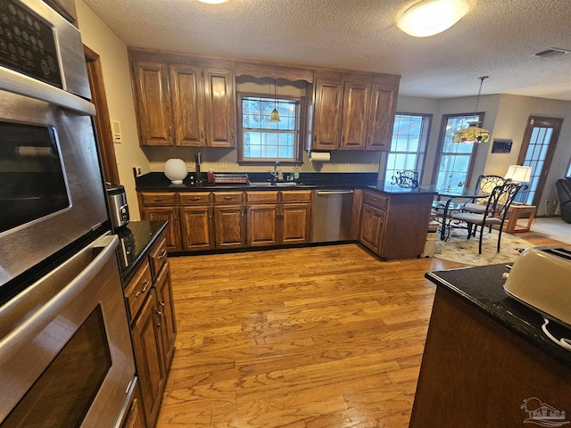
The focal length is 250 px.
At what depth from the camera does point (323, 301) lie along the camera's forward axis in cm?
236

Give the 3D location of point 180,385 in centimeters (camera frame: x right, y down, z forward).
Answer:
(-64, 104, 151)

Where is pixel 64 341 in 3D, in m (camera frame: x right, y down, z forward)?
(-0.46, 0.27, 0.52)

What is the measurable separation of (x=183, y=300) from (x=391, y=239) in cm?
250

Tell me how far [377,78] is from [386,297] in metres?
2.94

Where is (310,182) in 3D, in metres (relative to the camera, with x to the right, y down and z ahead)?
(0.39, -0.49, 3.85)

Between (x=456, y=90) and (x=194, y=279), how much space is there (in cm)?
525

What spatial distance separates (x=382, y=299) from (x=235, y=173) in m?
2.51

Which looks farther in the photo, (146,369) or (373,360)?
(373,360)

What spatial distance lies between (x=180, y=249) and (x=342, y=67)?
125 inches

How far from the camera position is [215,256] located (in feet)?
10.8

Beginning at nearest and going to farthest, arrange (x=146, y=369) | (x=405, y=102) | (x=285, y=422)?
(x=146, y=369) → (x=285, y=422) → (x=405, y=102)

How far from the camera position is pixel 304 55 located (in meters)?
2.94

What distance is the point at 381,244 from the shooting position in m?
3.20

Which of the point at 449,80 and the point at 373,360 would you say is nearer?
the point at 373,360

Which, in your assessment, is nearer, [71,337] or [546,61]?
[71,337]

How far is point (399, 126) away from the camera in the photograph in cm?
529

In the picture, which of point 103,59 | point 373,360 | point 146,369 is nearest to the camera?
point 146,369

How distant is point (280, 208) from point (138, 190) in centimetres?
171

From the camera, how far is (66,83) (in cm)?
62

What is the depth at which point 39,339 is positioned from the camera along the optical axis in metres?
0.44

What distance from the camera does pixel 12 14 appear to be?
0.47m

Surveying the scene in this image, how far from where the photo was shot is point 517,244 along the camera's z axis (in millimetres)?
3943
